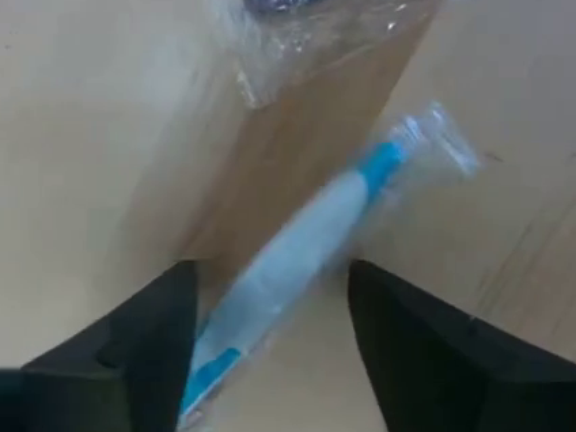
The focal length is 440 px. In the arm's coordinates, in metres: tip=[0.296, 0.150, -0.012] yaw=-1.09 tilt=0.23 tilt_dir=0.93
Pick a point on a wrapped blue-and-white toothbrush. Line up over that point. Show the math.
Wrapped blue-and-white toothbrush: pixel (299, 253)
Where the gripper would land: (281, 272)
Error right in the picture ≈ 0.005 m
Error up in the picture ≈ 0.007 m
Picture right, in the arm's axes = (cos(yaw), sin(yaw)) = (cos(-1.09), sin(-1.09)) = (0.462, -0.887)
Picture up, in the arm's axes = (-sin(yaw), cos(yaw)) = (0.887, 0.462)
Move = error right × picture right + error up × picture up = 0.005 × (0.462, -0.887) + 0.007 × (0.887, 0.462) = (0.009, -0.001) m
Goal = tip + move = (0.296, 0.150) + (0.009, -0.001) = (0.305, 0.149) m
Distance to move = √(0.009² + (-0.001)²) = 0.009 m
Lined up before the move (within 0.02 m)? 0.009 < 0.02, so yes
